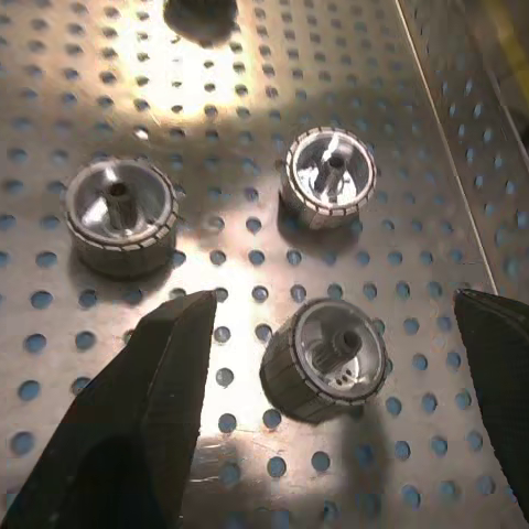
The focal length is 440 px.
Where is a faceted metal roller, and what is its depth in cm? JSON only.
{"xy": [324, 363], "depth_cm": 13.6}
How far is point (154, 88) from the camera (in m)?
0.194
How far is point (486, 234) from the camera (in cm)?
19.9
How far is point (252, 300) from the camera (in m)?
0.163
